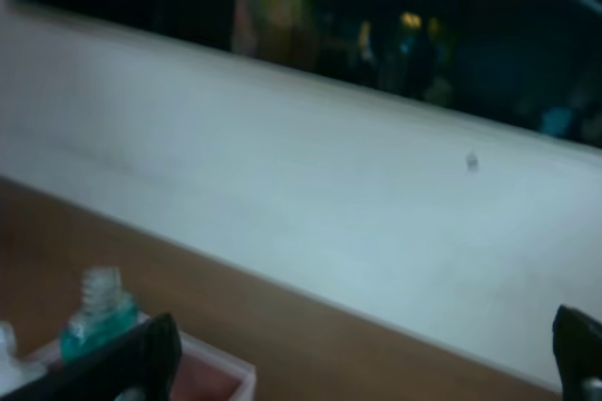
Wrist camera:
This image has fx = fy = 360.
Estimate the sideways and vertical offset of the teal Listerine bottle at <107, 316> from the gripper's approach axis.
left 24.8 centimeters, down 18.5 centimeters
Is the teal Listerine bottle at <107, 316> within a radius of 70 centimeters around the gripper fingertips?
yes
